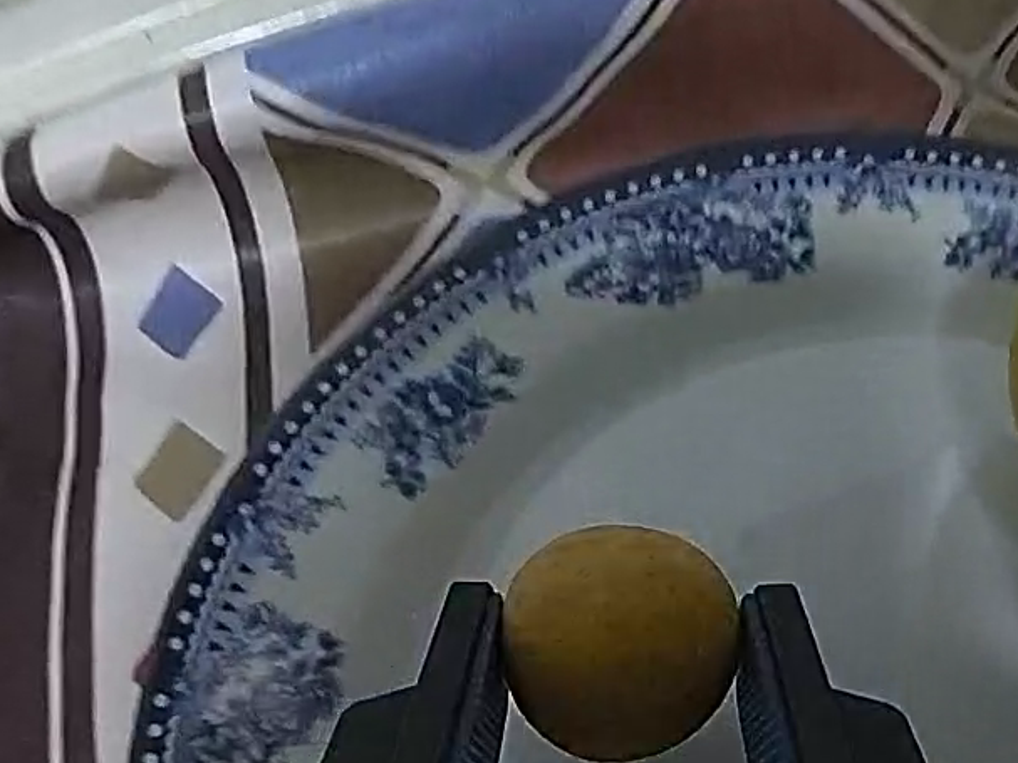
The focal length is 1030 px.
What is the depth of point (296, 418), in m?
0.158
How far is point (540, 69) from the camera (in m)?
0.186
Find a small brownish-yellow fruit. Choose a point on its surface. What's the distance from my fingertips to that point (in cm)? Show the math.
Where the fingertips would meet: pixel (618, 621), depth ≈ 13.1 cm
Small brownish-yellow fruit: pixel (618, 624), depth ≈ 10.6 cm
Ahead = object depth − fingertip depth = 10.6 − 13.1 = -2.5 cm
Right of the fingertips ≈ 0.0 cm
Down from the fingertips ≈ -0.6 cm
Straight-line distance = √(ahead² + right² + down²) = √((-2.5)² + 0.0² + (-0.6)²) = 2.6 cm
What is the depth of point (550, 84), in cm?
18.8
